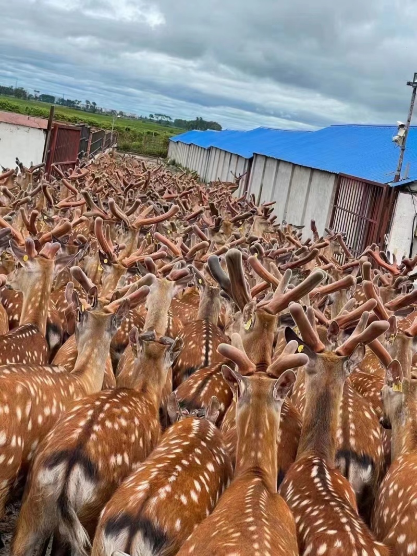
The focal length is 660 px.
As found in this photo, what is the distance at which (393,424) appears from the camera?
3758 millimetres

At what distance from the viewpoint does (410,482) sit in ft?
10.2

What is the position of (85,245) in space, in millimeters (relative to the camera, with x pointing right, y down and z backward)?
(-1201, -315, -6414)

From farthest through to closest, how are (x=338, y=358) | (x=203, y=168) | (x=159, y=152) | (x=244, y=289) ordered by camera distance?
(x=159, y=152), (x=203, y=168), (x=244, y=289), (x=338, y=358)

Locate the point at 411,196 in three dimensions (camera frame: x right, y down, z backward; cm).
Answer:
(360, -144, -1170)

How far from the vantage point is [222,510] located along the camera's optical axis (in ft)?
8.49

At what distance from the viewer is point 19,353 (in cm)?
435

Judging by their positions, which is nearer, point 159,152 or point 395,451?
point 395,451

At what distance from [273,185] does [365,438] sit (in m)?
18.8

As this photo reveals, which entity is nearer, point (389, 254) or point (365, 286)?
point (365, 286)

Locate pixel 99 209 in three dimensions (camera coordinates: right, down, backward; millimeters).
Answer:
(-1465, -920, -8875)

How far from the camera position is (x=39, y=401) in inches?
136

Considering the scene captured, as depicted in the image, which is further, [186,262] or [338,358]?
[186,262]

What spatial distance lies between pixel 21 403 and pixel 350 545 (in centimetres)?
172

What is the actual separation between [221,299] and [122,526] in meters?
3.69

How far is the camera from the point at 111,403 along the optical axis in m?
3.43

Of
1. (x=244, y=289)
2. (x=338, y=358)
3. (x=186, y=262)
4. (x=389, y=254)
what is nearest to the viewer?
(x=338, y=358)

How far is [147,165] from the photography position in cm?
2814

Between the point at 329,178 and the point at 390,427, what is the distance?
13.0m

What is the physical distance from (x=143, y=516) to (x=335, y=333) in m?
1.91

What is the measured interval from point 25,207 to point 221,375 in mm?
4941

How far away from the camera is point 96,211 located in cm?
866

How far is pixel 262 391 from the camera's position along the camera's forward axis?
126 inches
